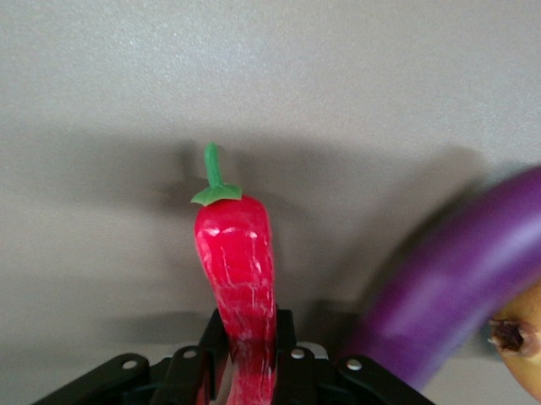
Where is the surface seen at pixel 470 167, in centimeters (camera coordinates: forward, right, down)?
(15.3, 9.3, -1.8)

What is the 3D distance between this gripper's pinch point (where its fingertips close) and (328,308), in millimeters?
40

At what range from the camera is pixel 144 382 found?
0.353ft

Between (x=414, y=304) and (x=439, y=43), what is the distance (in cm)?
11.0

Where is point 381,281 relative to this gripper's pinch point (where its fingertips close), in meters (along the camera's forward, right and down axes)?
(0.001, 0.065, -0.024)

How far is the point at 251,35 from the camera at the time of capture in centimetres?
12.2

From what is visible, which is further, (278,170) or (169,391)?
(278,170)

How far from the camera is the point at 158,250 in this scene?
0.140 metres

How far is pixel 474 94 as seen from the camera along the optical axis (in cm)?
14.3

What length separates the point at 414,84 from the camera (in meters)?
0.137

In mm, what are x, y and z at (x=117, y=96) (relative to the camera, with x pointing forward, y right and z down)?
(122, -58, -41)

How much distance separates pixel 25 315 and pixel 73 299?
21 millimetres

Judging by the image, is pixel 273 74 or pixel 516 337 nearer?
pixel 273 74

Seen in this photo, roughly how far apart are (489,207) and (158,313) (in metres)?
0.154

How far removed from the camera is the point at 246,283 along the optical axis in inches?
4.77

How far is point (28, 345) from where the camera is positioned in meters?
0.142

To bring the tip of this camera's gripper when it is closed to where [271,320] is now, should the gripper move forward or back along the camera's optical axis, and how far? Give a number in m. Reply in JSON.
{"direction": "back", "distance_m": 0.035}

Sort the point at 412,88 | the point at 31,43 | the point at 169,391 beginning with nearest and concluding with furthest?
the point at 169,391 < the point at 31,43 < the point at 412,88

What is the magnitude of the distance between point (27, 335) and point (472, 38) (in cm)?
22.7

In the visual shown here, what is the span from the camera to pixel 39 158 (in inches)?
4.87

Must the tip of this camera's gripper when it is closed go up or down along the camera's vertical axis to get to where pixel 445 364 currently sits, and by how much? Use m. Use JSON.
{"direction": "down", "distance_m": 0.029}

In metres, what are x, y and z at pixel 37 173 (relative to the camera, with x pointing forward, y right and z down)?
(0.125, -0.091, -0.013)

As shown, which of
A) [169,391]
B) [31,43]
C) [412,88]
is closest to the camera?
[169,391]

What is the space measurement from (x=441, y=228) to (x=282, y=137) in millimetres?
85

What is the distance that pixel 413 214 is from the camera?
15.6 cm

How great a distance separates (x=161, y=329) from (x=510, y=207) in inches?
6.40
